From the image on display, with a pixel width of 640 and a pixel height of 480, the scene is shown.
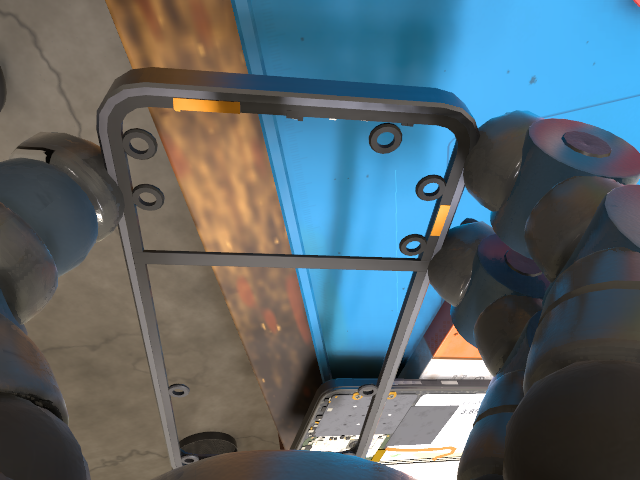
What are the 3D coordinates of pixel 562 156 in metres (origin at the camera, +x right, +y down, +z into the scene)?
(0.043, -0.015, 0.086)

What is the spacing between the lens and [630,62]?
16.2 centimetres

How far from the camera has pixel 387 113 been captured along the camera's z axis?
0.094 meters

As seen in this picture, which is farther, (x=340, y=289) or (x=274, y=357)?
(x=274, y=357)

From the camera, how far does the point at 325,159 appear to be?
16.2 cm

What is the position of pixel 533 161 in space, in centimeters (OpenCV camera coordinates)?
(3.9, -1.4, 9.0)

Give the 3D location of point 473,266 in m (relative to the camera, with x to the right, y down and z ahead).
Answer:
(0.035, 0.006, 0.113)

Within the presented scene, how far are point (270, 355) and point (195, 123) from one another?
12.0 centimetres

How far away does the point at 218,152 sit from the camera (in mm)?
156

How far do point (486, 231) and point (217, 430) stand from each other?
5.535 ft

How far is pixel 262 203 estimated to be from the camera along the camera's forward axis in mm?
172

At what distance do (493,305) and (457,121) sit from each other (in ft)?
0.131

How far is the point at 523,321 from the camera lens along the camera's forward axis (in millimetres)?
99

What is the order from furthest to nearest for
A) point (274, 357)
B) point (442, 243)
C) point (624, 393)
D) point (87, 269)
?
point (87, 269)
point (274, 357)
point (442, 243)
point (624, 393)

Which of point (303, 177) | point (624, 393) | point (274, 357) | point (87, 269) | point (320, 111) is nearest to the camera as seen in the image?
point (624, 393)

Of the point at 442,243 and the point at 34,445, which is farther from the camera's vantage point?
the point at 442,243

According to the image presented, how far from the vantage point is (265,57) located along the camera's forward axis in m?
0.137

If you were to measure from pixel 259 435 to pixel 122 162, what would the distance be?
5.784 feet

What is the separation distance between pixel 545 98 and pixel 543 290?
88 mm

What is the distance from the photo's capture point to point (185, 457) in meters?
0.184

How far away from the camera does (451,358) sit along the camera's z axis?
0.229 metres

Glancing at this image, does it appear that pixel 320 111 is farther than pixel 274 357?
No

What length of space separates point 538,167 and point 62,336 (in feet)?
4.413
